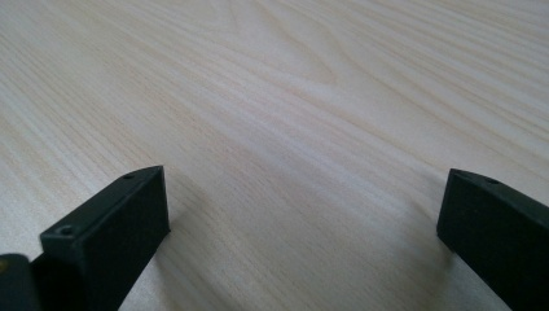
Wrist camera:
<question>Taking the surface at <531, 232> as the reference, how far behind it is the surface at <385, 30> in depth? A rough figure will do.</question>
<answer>81 millimeters</answer>
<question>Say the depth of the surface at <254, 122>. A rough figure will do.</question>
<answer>115 millimeters</answer>
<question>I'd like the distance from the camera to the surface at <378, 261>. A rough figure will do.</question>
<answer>91 millimeters</answer>
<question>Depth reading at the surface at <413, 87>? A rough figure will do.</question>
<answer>124 millimeters</answer>
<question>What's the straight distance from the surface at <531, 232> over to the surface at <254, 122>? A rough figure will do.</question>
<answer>89 millimeters</answer>
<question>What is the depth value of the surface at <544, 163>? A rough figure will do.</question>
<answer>108 millimeters</answer>
